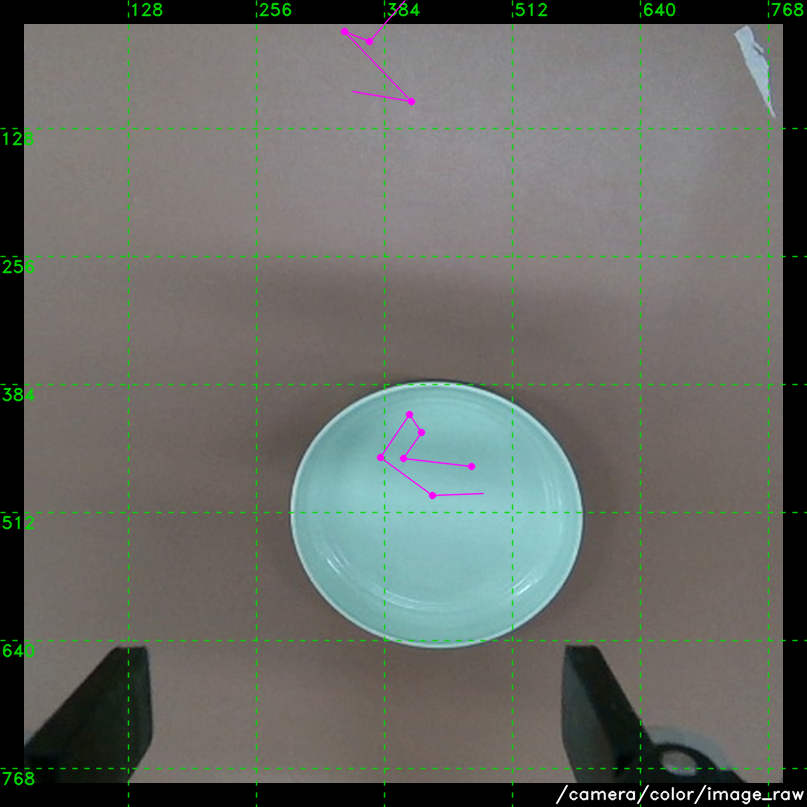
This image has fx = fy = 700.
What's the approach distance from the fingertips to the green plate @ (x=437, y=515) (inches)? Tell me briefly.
12.8 inches more.
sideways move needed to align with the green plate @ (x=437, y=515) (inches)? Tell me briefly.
Probably 1.4 inches right.
